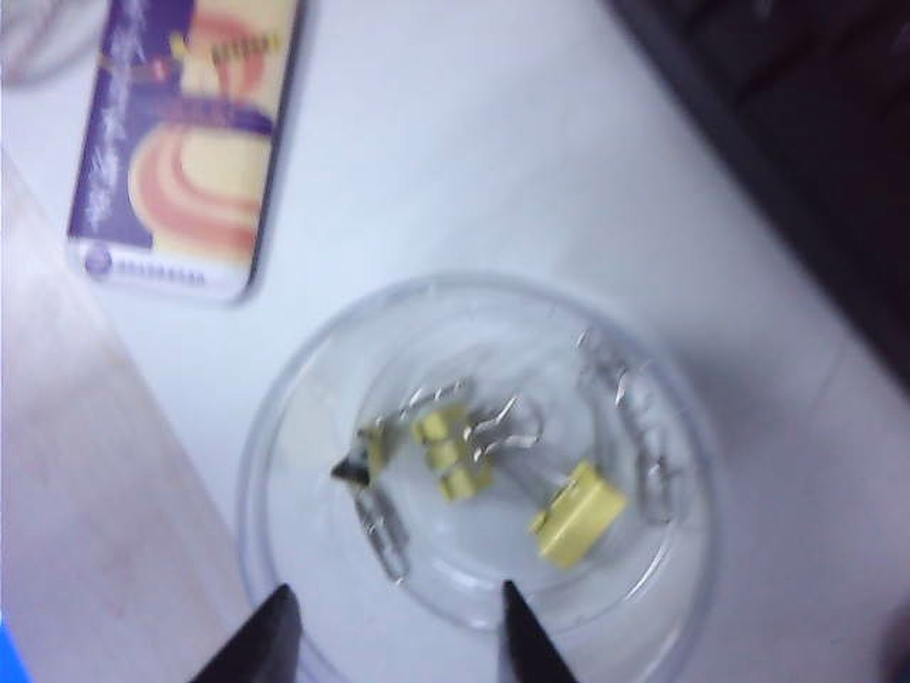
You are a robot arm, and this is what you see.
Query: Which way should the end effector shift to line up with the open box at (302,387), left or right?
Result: Left.
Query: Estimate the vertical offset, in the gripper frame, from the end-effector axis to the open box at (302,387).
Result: Down: 4.0 cm.
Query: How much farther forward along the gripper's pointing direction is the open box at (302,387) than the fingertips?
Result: Roughly 10.5 cm.
